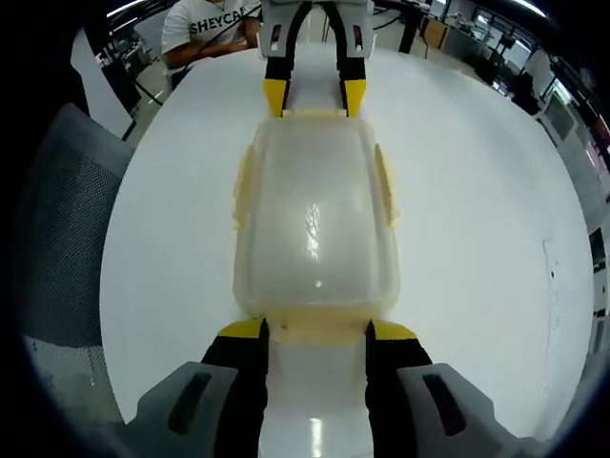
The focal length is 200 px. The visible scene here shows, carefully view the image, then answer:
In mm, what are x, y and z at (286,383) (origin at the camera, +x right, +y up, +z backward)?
(-17, -102, -109)

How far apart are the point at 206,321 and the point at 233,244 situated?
0.061 m

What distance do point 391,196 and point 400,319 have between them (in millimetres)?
92

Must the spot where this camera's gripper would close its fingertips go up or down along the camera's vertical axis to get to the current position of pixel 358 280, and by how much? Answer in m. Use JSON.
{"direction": "up", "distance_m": 0.024}

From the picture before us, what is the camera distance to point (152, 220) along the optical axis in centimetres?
14.8

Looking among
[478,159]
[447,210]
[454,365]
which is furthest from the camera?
[478,159]

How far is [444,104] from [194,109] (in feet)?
1.182

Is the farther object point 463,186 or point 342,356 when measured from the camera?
point 463,186

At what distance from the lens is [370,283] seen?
129 millimetres

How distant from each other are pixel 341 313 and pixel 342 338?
1.7cm

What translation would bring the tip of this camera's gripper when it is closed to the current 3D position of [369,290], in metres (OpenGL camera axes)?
(0.027, 0.017, 0.000)

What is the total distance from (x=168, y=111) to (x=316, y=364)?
0.366m

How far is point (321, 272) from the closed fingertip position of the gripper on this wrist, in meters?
0.030

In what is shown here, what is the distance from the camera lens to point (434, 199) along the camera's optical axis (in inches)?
6.05

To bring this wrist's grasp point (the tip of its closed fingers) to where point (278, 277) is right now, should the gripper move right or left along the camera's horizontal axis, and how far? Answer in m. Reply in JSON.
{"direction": "left", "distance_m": 0.033}

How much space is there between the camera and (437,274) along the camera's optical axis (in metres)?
0.133

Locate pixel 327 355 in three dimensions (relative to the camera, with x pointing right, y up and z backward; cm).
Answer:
(1.0, -8.1, -11.6)

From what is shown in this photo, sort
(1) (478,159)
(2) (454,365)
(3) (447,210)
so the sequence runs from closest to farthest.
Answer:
(2) (454,365) < (3) (447,210) < (1) (478,159)

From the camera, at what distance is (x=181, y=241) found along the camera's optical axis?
142 mm

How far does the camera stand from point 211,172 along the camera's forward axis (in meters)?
0.163

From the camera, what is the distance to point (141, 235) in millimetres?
144

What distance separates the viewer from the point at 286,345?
0.389 ft

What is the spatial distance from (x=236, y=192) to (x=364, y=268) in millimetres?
107

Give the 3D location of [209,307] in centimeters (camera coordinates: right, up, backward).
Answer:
(-7.4, -5.4, -12.5)

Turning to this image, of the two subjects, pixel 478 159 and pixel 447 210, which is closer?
pixel 447 210

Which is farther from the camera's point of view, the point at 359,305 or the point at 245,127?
the point at 245,127

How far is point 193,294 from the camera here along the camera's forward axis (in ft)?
0.421
